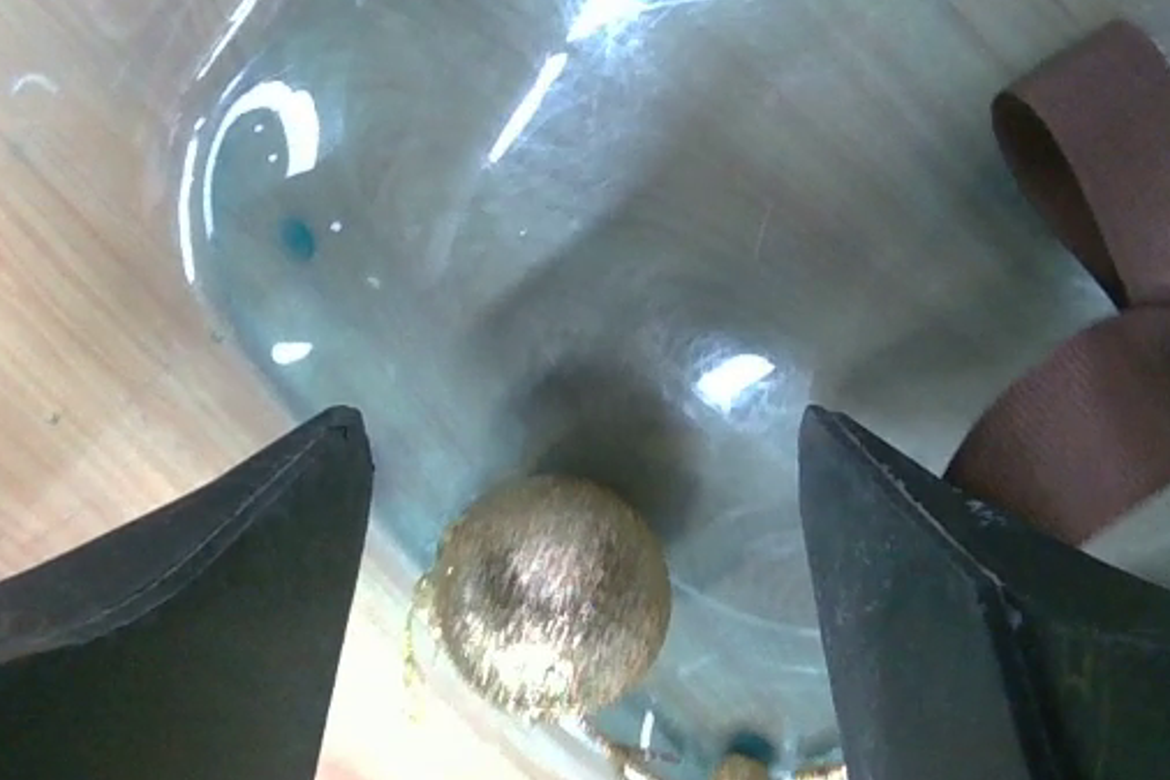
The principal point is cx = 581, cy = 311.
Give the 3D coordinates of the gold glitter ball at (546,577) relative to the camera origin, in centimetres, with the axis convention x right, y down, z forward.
(-0.5, 4.0, 15.0)
